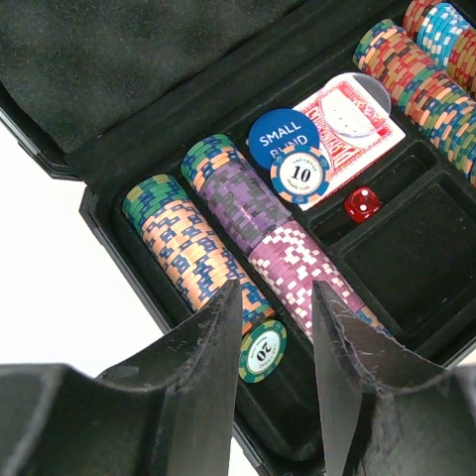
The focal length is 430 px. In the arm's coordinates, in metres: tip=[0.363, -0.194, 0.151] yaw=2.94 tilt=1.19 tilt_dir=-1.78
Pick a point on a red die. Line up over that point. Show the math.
Red die: at (361, 202)
Spot straight below the gripper: (278, 326)
Offset right in the image ≈ 0.056 m
Offset up in the image ≈ 0.081 m
Image right, in the arm's axes = (cos(yaw), sin(yaw)) = (cos(2.94), sin(2.94)) = (-0.980, 0.200)
Image up, in the arm's axes = (-sin(yaw), cos(yaw)) = (-0.200, -0.980)
Move = offset right * image right + offset up * image up = 0.056 * (-0.980, 0.200) + 0.081 * (-0.200, -0.980) = (-0.071, -0.068) m
Goal = tip + move = (0.363, -0.194) + (-0.071, -0.068) = (0.292, -0.262) m
Distance to move = sqrt((-0.071)^2 + (-0.068)^2) = 0.098 m
Lined up before moving (within 0.02 m)? 0.098 >= 0.02, so no
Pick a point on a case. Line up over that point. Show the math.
Case: at (113, 79)
Spot straight below the gripper: (278, 326)
Offset right in the image ≈ -0.097 m
Offset up in the image ≈ 0.139 m
Image right, in the arm's axes = (cos(yaw), sin(yaw)) = (cos(2.94), sin(2.94)) = (-0.980, 0.200)
Image up, in the arm's axes = (-sin(yaw), cos(yaw)) = (-0.200, -0.980)
Move = offset right * image right + offset up * image up = -0.097 * (-0.980, 0.200) + 0.139 * (-0.200, -0.980) = (0.067, -0.156) m
Goal = tip + move = (0.363, -0.194) + (0.067, -0.156) = (0.430, -0.350) m
Distance to move = sqrt(0.067^2 + (-0.156)^2) = 0.170 m
Lined up before moving (within 0.02 m)? 0.170 >= 0.02, so no
